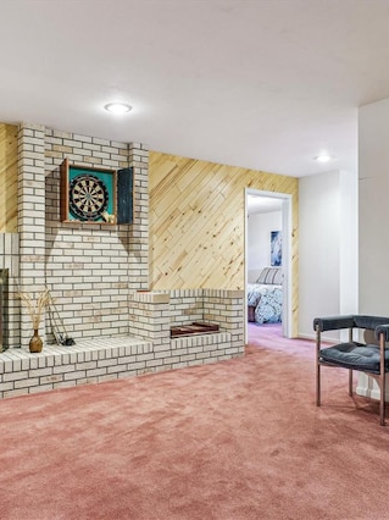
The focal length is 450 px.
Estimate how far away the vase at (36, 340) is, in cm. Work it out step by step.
Edges: (36, 328), (35, 353)
True size ≈ 22.3 cm
Apparent size = √((36 − 35)² + (353 − 328)²) = 25 px
Distance from the camera = focal length × true size / apparent size = 450 × 22.3 / 25 = 401.4 cm
